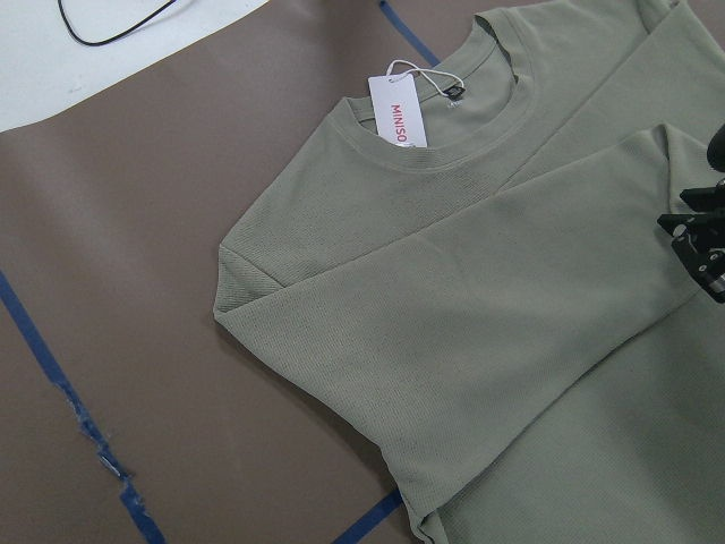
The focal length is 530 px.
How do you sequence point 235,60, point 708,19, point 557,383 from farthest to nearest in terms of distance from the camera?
point 708,19 → point 235,60 → point 557,383

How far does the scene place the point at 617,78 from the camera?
489 millimetres

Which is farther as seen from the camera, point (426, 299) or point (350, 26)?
point (350, 26)

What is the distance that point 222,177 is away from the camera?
425 millimetres

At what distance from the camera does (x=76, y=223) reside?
401mm

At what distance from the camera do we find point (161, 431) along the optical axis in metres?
0.355

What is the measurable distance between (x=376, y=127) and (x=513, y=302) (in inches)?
7.35

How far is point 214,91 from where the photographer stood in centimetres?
45.2

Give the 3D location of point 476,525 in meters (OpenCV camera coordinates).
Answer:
(0.075, 0.166, 0.349)

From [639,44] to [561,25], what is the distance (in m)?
0.078

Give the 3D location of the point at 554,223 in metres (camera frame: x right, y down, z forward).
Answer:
(0.156, -0.042, 0.429)

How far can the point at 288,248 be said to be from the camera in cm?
40.7

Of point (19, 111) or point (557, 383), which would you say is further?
point (19, 111)

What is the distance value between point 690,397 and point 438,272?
205 millimetres

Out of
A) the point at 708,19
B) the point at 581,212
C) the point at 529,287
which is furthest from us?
the point at 708,19

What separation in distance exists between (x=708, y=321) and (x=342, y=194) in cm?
30.2

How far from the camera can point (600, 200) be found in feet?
1.441

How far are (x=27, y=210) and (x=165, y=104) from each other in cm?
13.7

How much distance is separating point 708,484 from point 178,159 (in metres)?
0.462

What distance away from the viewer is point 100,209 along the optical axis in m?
0.407

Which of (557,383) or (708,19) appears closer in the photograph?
(557,383)

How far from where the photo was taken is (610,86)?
0.485 meters

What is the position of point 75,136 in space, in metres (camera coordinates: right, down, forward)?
(-0.233, -0.112, 0.427)
